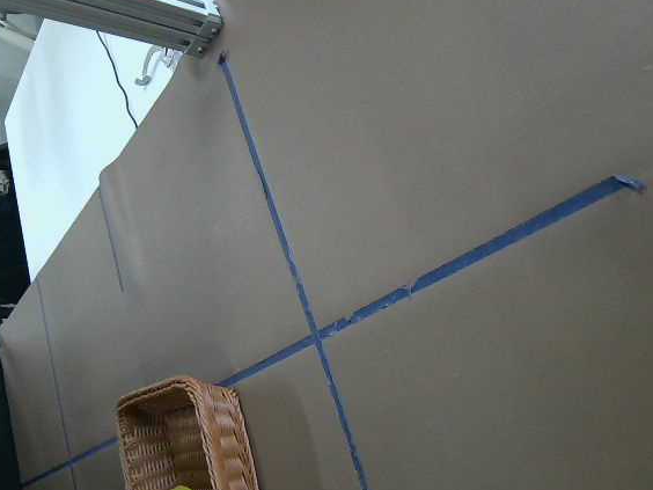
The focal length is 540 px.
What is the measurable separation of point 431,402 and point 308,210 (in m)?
0.21

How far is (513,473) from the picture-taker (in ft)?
1.26

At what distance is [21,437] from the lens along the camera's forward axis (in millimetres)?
1306

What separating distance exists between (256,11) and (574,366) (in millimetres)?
470

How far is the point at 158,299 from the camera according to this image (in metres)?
0.77

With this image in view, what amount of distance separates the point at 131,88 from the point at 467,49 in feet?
2.64

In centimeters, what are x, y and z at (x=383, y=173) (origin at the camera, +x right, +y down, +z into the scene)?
(4.9, -6.2, 46.2)

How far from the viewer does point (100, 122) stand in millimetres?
1140

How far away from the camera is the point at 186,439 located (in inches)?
27.89

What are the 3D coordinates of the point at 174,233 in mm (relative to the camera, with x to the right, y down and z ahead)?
(-207, -16, 726)

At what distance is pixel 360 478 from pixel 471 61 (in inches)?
14.66

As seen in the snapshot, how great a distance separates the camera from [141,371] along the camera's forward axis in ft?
2.67

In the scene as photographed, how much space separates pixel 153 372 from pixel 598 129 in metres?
0.67

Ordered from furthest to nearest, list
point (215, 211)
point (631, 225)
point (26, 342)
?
point (26, 342) > point (215, 211) > point (631, 225)

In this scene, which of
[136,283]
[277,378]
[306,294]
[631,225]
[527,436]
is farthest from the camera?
[136,283]

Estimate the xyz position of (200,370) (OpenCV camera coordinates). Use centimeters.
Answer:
(-16.2, 16.1, 68.9)

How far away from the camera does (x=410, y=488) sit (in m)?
0.45

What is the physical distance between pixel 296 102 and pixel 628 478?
1.365ft

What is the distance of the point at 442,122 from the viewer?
1.372ft

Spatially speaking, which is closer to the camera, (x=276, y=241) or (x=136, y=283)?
(x=276, y=241)

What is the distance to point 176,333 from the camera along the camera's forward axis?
2.406 feet

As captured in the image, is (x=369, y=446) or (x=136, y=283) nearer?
(x=369, y=446)

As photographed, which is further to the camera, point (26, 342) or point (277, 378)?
point (26, 342)
